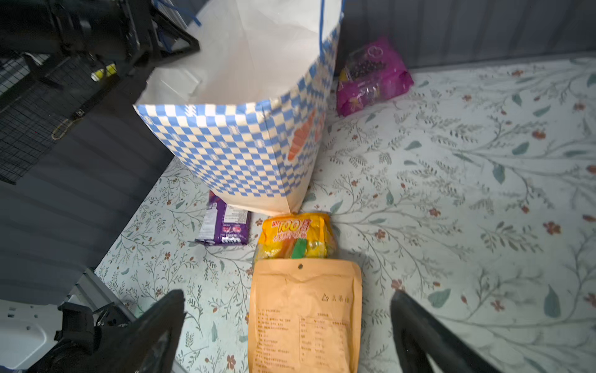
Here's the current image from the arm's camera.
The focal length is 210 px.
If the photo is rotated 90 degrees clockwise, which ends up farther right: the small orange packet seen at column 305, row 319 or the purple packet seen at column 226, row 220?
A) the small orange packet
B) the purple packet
B
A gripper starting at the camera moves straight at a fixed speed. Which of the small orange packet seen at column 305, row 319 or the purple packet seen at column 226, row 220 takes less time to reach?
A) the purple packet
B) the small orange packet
B
